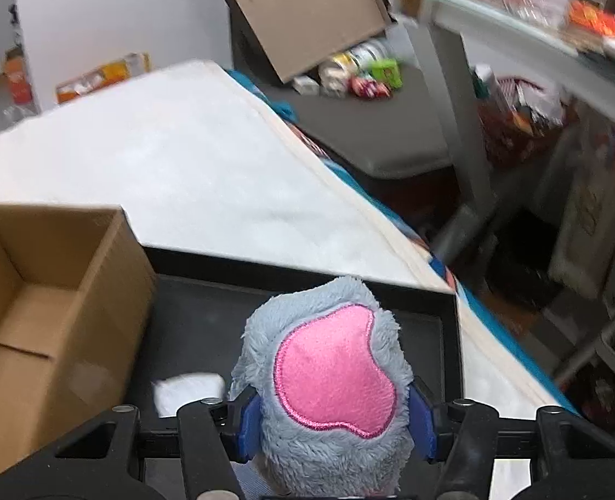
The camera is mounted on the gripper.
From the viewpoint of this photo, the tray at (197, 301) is 13 in away.
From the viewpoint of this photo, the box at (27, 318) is 11 in away.
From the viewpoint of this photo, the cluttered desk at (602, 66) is 8 in away.
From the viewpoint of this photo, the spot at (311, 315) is 5 in away.
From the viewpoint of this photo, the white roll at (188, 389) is 10 in away.
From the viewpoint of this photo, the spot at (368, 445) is 4 in away.
